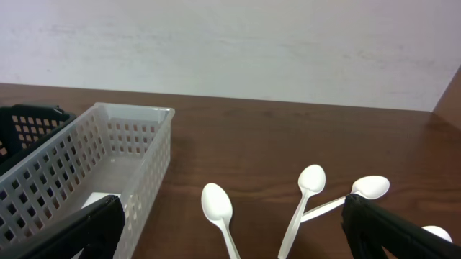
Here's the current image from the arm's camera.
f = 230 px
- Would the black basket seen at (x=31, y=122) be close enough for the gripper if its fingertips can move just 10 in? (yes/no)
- No.
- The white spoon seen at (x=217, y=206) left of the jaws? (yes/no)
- Yes.
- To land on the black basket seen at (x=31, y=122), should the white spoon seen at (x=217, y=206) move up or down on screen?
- Up.
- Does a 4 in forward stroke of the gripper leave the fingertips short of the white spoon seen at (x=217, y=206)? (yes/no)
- Yes.
